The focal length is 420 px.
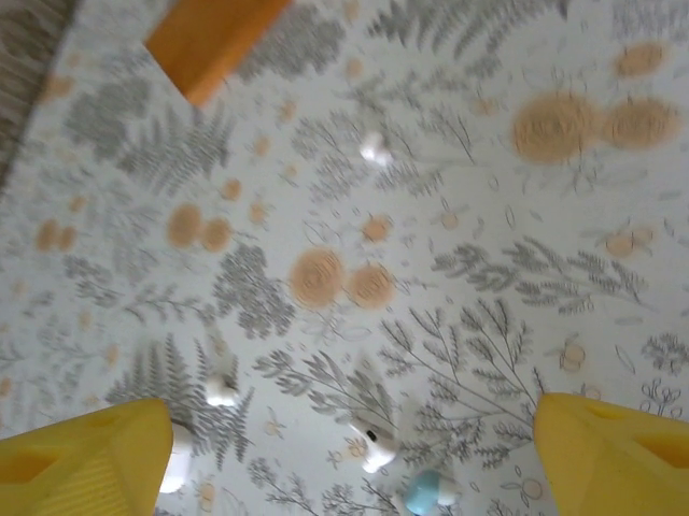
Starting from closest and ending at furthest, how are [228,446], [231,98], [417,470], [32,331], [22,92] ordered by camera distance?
[417,470], [228,446], [231,98], [32,331], [22,92]

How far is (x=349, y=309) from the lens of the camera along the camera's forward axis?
274 mm

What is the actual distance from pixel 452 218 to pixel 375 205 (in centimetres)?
5.4

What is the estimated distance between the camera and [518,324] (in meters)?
0.226

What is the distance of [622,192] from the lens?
218 millimetres

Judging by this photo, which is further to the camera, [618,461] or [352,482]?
[352,482]

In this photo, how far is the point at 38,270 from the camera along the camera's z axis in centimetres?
45.5

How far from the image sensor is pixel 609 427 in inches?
2.88

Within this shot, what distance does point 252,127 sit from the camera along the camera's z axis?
1.166ft

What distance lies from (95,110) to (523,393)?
1.723ft

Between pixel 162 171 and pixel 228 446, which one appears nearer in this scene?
pixel 228 446

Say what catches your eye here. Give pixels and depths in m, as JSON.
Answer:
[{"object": "pale blue earbud", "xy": [425, 495], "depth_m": 0.214}, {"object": "white earbud", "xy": [371, 446], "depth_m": 0.231}]

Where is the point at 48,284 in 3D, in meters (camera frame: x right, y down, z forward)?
(-0.315, 0.028, 0.439)

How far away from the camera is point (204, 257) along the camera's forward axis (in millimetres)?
345

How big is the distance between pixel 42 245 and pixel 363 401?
41.8 centimetres

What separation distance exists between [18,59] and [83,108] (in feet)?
0.682

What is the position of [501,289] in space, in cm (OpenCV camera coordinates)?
(8.6, 1.8, 23.4)

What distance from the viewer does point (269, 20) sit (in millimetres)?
373
